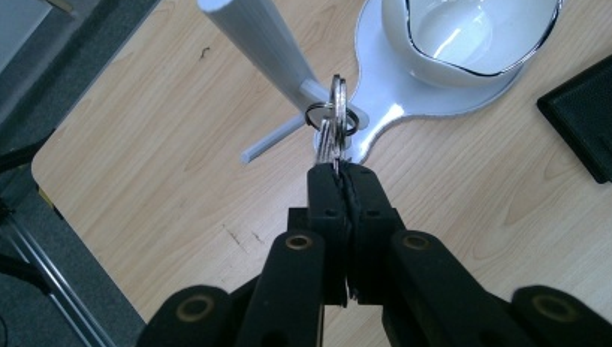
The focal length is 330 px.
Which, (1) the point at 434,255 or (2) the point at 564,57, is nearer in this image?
(1) the point at 434,255

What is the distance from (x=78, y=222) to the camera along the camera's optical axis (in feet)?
1.321

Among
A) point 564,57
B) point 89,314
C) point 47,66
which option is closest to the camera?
point 564,57

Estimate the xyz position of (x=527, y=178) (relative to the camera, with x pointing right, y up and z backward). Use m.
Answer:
(0.208, -0.005, -0.303)

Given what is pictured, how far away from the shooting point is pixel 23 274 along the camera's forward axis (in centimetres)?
104.0

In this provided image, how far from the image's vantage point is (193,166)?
1.236 feet

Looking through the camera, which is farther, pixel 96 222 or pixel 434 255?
pixel 96 222

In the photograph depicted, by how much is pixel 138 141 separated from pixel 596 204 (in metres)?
0.482

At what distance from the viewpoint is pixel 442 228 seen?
1.034ft

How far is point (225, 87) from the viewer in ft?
1.238

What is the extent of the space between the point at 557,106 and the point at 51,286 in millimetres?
1438

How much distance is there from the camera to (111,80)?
412 mm

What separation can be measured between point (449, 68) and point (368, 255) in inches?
8.50

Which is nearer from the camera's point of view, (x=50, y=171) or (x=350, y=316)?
(x=350, y=316)

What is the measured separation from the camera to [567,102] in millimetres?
287

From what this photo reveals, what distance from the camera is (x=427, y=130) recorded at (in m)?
0.326

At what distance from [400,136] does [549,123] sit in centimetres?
13.7

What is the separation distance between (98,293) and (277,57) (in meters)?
1.232

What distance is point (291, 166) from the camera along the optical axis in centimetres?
35.2

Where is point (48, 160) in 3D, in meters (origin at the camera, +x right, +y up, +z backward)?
(-0.339, 0.017, -0.423)

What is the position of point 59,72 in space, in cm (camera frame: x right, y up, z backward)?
(-89.1, 36.5, -115.9)

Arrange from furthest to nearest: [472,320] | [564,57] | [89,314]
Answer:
[89,314] → [564,57] → [472,320]

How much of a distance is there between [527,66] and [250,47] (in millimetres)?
308
